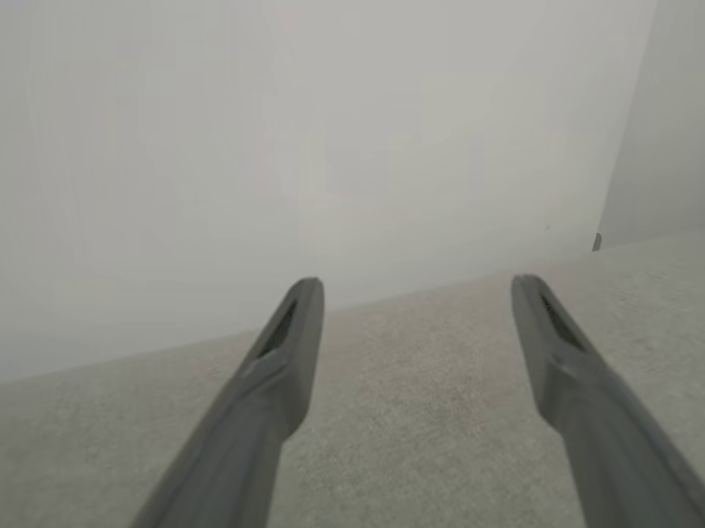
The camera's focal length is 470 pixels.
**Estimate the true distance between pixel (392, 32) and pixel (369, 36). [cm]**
2.2 cm

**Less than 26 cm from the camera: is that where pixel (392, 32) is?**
no

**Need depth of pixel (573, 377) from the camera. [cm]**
7.4 cm

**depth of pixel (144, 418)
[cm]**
23.1 cm

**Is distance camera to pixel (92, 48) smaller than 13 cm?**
no

